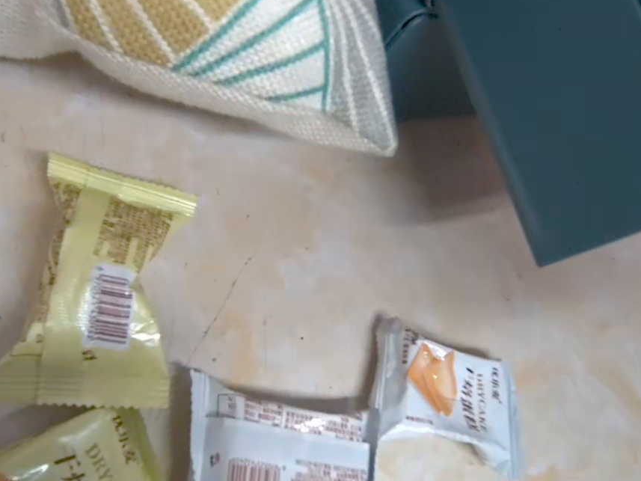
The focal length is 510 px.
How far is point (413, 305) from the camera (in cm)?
26.4
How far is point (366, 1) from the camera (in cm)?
15.1
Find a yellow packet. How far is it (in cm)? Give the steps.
Position in the image: (87, 356)
Endpoints: (75, 403), (136, 180)
Size in the image = √((136 − 75)² + (403 − 180)²) = 231 px
Physical size ≈ 7.8 cm
Distance from the camera = focal length × physical size ÷ size in the image = 510 × 7.8 ÷ 231 = 17.2 cm
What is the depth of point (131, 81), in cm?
15.1
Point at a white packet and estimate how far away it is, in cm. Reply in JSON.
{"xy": [441, 390], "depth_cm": 22.9}
